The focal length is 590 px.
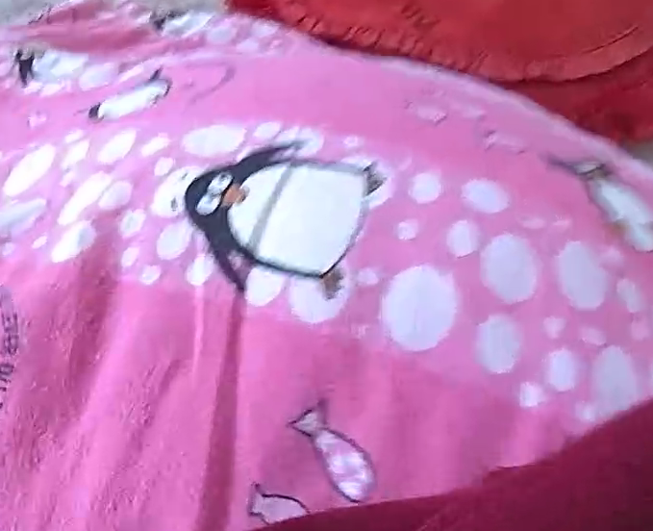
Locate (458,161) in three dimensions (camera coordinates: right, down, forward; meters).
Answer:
(0.040, -0.033, 0.179)

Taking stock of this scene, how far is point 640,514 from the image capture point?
7.5cm

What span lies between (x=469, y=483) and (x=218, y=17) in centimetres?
39.1

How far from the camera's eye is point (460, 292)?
15.1cm

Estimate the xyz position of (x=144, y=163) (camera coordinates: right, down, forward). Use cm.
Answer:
(-5.5, -3.3, 17.4)

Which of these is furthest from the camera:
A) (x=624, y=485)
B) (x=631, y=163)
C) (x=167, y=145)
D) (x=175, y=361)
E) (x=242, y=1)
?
(x=242, y=1)

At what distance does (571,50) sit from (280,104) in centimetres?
32.3

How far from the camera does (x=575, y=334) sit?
15.2 cm

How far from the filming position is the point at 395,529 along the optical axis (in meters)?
0.10

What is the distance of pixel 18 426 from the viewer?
12.2cm

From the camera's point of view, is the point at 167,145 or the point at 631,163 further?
the point at 631,163

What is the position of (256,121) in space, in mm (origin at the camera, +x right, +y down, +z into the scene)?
(-22, -46, 184)

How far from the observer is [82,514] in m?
0.11

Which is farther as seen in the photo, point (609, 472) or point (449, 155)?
point (449, 155)

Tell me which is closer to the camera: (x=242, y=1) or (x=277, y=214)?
(x=277, y=214)

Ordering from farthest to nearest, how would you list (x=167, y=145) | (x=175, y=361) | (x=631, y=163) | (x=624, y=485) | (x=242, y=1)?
(x=242, y=1)
(x=631, y=163)
(x=167, y=145)
(x=175, y=361)
(x=624, y=485)

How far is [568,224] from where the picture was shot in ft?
0.57

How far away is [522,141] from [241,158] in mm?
96

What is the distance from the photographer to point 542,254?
0.16 m

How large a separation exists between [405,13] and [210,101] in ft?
0.97

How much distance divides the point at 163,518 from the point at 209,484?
0.041 ft

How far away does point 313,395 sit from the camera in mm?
134

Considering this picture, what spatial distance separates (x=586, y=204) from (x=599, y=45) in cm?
30.5
